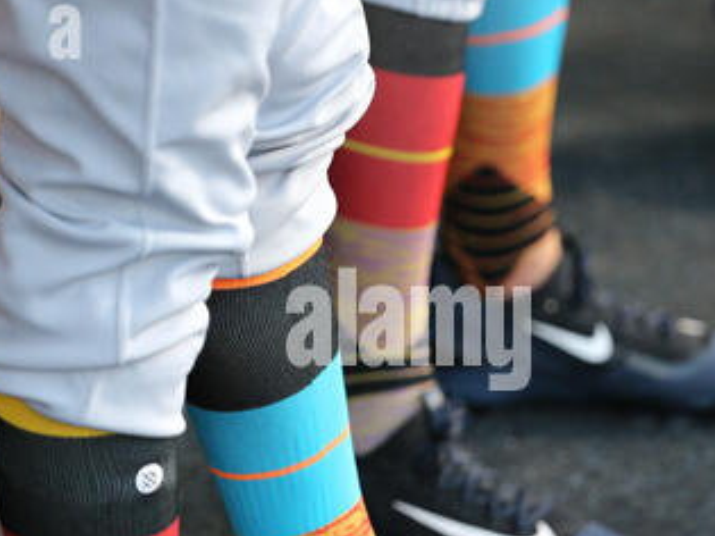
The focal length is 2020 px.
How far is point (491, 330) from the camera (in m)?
1.713
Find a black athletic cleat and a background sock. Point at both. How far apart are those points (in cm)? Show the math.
Black athletic cleat: pixel (609, 353), depth: about 173.0 cm
Background sock: pixel (396, 205), depth: about 141.6 cm
Difference in the image plane: about 20.8 cm
Depth difference = 173.0 - 141.6 = 31.4 cm
Straight-line distance = sqrt(difference in the image plane^2 + depth difference^2) = sqrt(20.8^2 + 31.4^2) = 37.7 cm
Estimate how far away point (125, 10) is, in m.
0.994
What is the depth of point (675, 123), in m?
2.296
